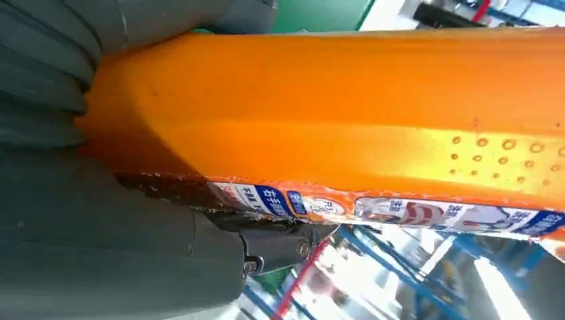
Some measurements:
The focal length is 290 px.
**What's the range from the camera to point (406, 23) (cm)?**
97.4 centimetres

